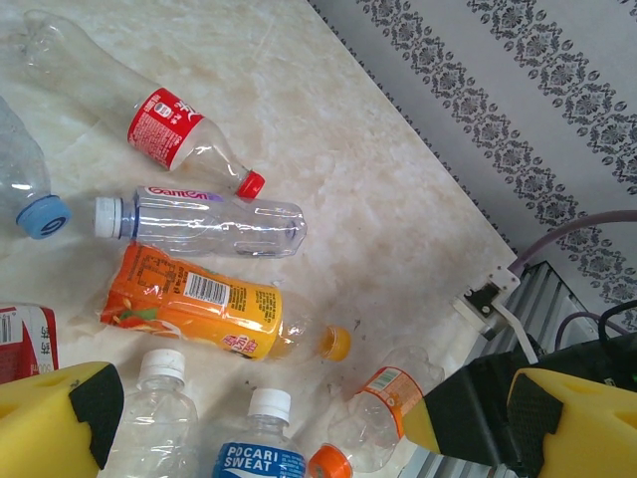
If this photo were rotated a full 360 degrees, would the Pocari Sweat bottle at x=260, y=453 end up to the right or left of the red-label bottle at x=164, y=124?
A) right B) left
A
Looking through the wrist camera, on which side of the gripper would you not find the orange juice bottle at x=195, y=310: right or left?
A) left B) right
B
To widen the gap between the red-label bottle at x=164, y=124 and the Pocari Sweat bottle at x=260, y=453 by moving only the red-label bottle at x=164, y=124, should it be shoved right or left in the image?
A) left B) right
A
